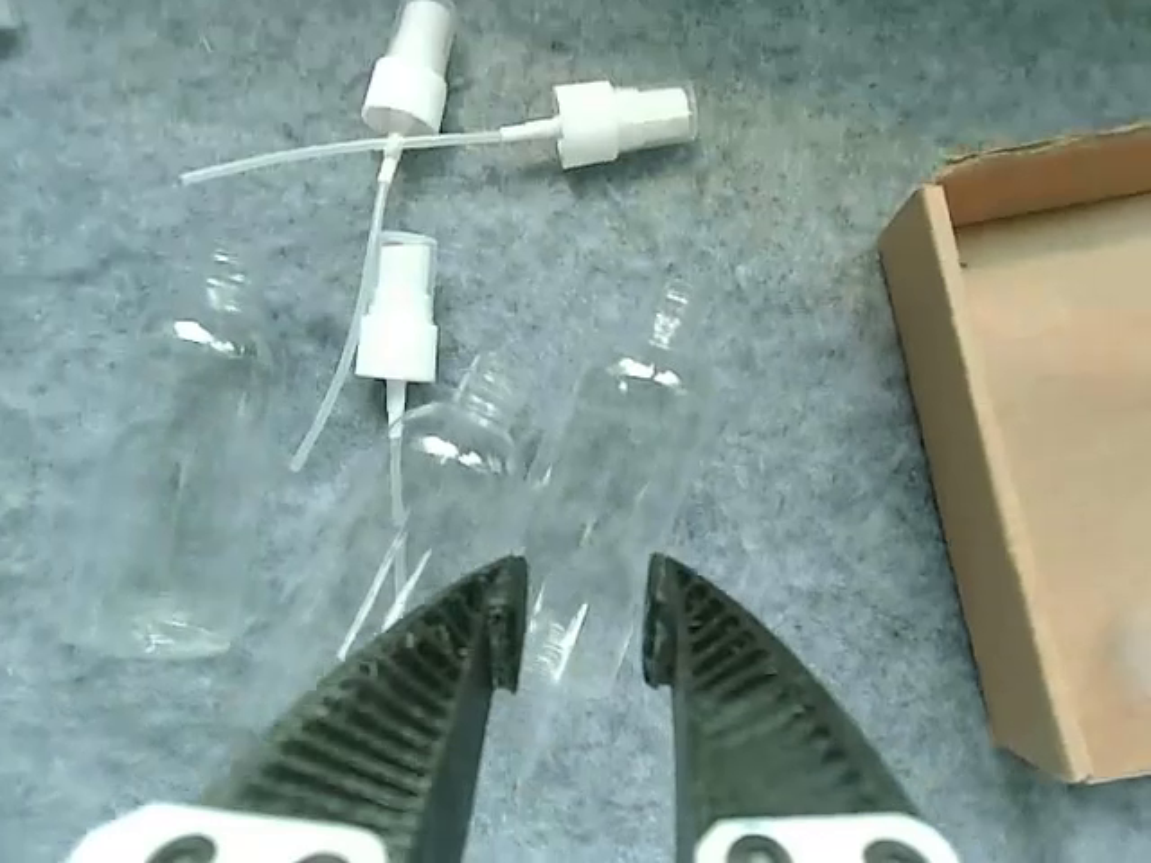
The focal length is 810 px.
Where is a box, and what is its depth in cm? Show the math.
Pixel: (943, 394)
Opposite edges: (1014, 148), (1014, 754)
Apparent size = 754 − 148 = 606 px
Actual size ≈ 15.8 cm
Distance = focal length × actual size ÷ apparent size = 810 × 15.8 ÷ 606 = 21.1 cm
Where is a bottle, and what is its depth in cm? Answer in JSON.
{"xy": [614, 450], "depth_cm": 24.3}
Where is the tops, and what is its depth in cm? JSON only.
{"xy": [405, 288], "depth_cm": 23.1}
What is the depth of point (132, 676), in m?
0.24
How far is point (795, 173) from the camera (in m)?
0.25
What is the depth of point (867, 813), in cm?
8.2
